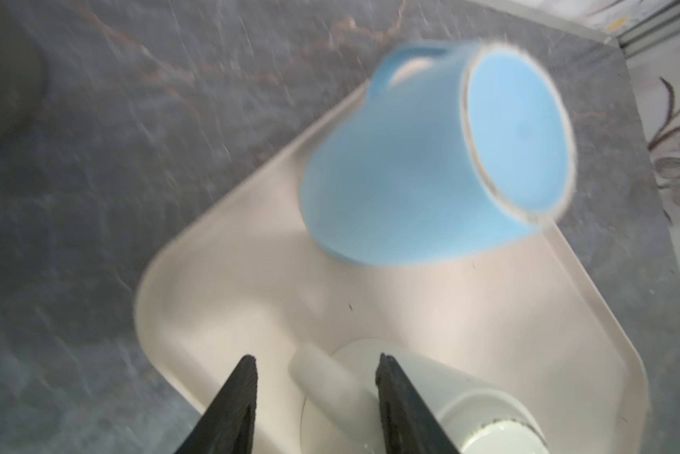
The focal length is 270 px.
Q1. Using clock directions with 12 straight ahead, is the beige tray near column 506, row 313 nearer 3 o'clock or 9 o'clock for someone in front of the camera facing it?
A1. 9 o'clock

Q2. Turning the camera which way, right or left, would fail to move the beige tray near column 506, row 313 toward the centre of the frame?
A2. left

